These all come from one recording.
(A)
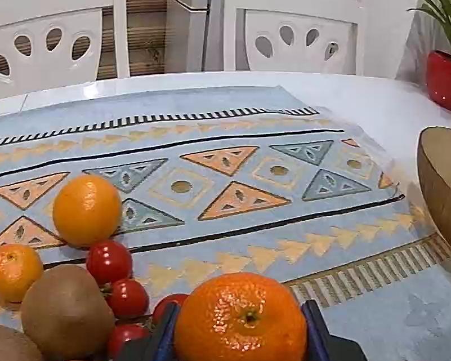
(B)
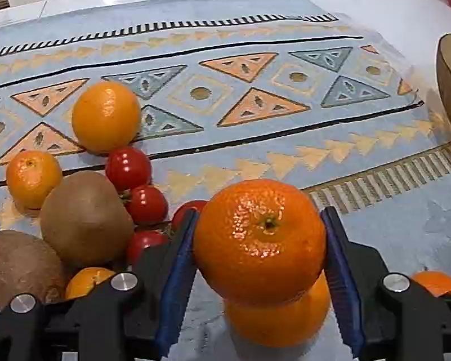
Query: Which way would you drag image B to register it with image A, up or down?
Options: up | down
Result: down
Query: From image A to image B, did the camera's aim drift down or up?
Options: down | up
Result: down
